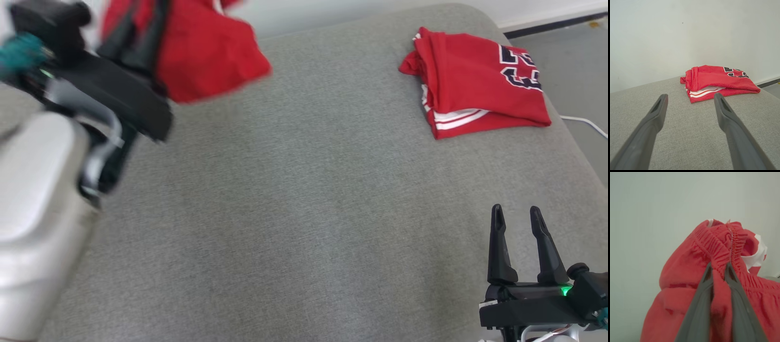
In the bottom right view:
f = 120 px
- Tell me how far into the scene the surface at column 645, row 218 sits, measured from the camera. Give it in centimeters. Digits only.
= 37
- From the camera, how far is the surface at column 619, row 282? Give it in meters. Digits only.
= 0.38
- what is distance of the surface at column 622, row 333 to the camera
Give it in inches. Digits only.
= 16
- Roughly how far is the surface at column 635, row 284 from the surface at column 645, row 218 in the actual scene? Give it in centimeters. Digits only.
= 21
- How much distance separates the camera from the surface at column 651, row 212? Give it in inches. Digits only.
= 15
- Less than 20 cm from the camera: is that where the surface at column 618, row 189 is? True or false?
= false
